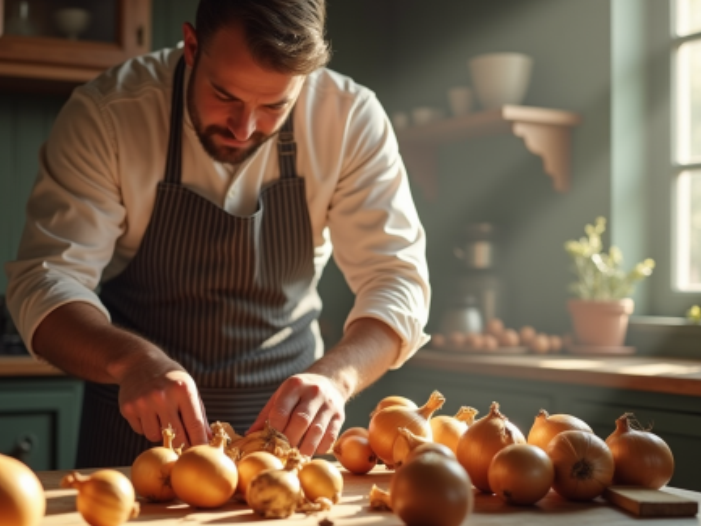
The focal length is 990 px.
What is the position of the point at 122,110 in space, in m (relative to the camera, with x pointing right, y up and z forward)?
(-0.42, 0.28, 1.81)

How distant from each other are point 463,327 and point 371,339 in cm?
146

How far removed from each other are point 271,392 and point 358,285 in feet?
0.86

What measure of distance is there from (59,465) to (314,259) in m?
1.28

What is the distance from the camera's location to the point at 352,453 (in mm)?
1307

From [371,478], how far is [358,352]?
328 mm

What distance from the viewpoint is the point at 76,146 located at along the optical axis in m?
1.77

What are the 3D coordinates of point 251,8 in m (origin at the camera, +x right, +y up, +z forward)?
(-0.15, 0.39, 1.54)

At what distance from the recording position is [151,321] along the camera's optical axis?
1846mm

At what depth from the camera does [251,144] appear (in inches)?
68.7

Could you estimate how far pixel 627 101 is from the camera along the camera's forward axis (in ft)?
9.69

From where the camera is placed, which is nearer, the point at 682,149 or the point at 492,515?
the point at 492,515

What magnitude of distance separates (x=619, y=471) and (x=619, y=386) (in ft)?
3.82

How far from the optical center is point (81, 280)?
166cm

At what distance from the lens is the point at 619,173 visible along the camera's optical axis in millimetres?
2921

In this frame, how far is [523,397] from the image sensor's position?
259cm

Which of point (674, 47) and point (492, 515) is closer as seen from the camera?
point (492, 515)

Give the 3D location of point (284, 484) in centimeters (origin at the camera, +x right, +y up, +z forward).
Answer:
(-7, -23, 102)

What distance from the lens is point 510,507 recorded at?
1089 millimetres

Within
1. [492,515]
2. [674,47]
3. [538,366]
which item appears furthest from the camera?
[674,47]

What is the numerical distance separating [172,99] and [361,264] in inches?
18.5

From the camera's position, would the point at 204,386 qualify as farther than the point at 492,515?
Yes

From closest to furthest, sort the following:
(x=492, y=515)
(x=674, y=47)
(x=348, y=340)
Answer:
(x=492, y=515) → (x=348, y=340) → (x=674, y=47)
